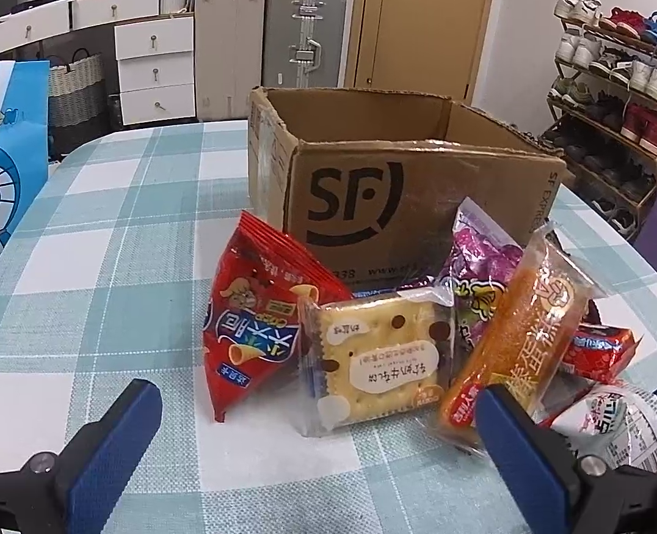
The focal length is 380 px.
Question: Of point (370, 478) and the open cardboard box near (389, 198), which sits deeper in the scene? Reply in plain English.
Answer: As for point (370, 478) and the open cardboard box near (389, 198), the farther away is the open cardboard box near (389, 198).

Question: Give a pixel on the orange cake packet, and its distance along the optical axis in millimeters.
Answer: (518, 332), 159 mm

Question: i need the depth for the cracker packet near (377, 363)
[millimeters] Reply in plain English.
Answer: Measured from the camera, the cracker packet near (377, 363) is 180 mm away.

